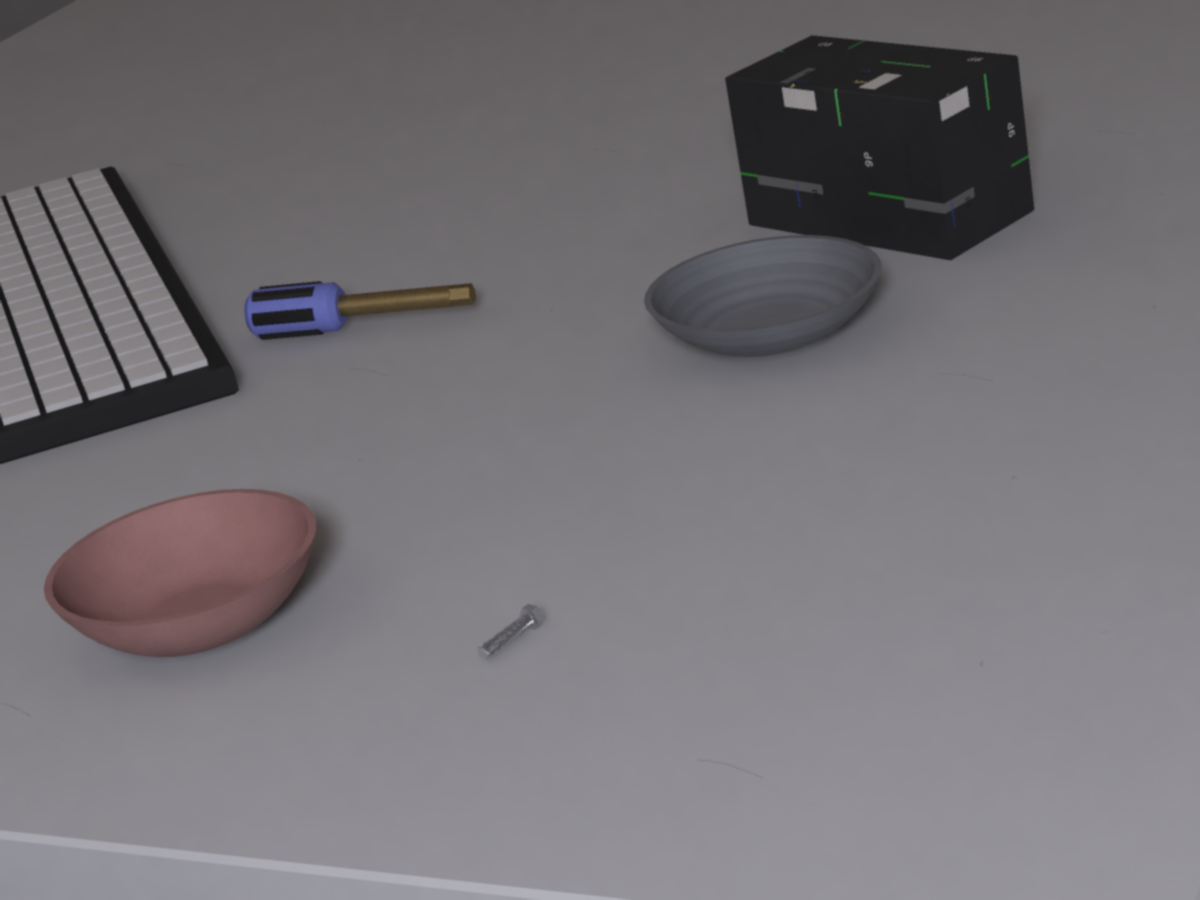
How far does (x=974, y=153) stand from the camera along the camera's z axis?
105.0cm

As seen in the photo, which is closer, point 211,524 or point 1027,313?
point 211,524

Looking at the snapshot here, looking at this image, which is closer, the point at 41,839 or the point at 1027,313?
the point at 41,839

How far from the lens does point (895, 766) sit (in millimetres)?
711

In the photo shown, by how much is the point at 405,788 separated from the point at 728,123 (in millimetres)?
617

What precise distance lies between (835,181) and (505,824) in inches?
17.84

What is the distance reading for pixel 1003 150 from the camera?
106.4cm

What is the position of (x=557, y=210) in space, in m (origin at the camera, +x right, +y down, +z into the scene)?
(-0.021, -0.121, 1.207)

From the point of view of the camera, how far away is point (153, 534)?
90.1cm

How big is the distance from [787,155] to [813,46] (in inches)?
2.42

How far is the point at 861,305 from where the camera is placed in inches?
38.91

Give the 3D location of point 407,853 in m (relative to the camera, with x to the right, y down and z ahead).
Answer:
(-0.058, 0.121, 0.716)

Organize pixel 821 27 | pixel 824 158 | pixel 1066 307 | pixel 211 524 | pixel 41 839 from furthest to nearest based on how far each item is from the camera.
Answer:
pixel 821 27 > pixel 824 158 > pixel 1066 307 > pixel 211 524 > pixel 41 839

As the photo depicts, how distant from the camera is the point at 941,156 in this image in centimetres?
103.4

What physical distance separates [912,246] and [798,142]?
7.3 centimetres

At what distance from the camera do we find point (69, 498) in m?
0.995

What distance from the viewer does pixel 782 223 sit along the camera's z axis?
3.677 ft
